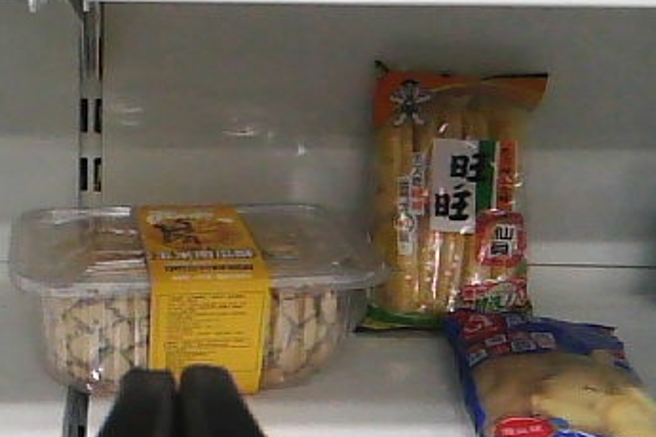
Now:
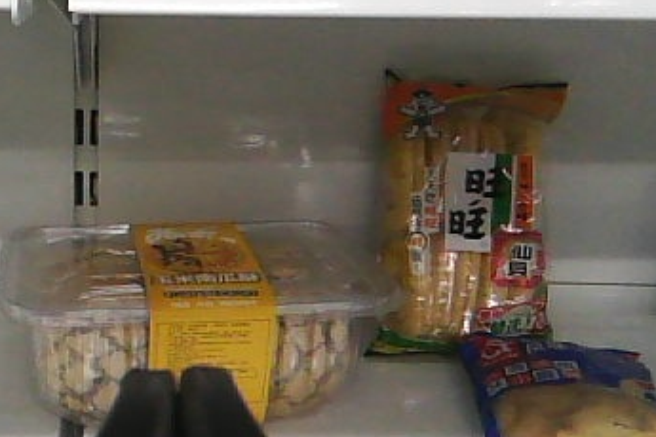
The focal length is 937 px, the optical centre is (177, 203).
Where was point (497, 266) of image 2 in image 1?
[480, 247]
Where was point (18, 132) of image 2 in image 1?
[25, 119]
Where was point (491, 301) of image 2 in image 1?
[474, 279]
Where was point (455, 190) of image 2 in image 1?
[440, 175]
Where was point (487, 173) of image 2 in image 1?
[471, 159]
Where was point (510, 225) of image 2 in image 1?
[493, 207]
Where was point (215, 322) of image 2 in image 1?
[213, 293]
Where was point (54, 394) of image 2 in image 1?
[61, 362]
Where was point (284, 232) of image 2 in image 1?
[278, 214]
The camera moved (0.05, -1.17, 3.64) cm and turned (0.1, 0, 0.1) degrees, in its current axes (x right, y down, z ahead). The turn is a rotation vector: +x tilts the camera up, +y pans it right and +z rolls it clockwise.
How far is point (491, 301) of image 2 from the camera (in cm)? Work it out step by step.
In image 1: (474, 279)
Lens distortion: small
With the camera's turn undone = (474, 279) rotated by (-0.1, 0, -0.1) degrees = (474, 280)
Disparity in y = 280 − 301 = -21 px
Pixels from centre = 280 − 203 = 77 px
Depth = (focal length × move down − pixels from centre × move ahead) ÷ disparity = (937 × (-1.17) − 77 × 3.64) ÷ (-21) = (-1096.29 − 280.28) ÷ (-21) = -1376.57 ÷ (-21) = 65.6 cm
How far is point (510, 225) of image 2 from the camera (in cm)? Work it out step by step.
In image 1: (493, 207)
Lens distortion: small
With the camera's turn undone = (493, 207) rotated by (-0.1, 0, -0.1) degrees = (493, 208)
Disparity in x = 493 − 510 = -17 px
Pixels from centre = 493 − 177 = 316 px
Depth = (focal length × move right − pixels from centre × move ahead) ÷ disparity = (937 × 0.05 − 316 × 3.64) ÷ (-17) = (46.85 − 1150.24) ÷ (-17) = -1103.39 ÷ (-17) = 64.9 cm
